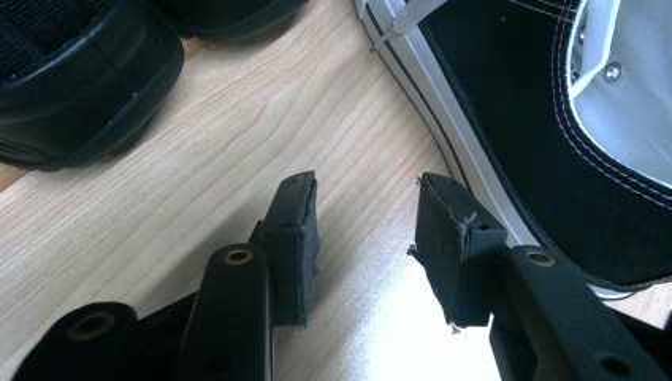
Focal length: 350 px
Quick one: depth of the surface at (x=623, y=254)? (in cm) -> approximately 11.2 cm
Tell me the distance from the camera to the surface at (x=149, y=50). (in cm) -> approximately 12.2 cm
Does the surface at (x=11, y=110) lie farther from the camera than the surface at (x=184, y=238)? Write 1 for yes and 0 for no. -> 0
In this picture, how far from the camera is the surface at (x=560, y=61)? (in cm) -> approximately 11.2 cm
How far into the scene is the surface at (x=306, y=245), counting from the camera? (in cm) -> approximately 8.0 cm
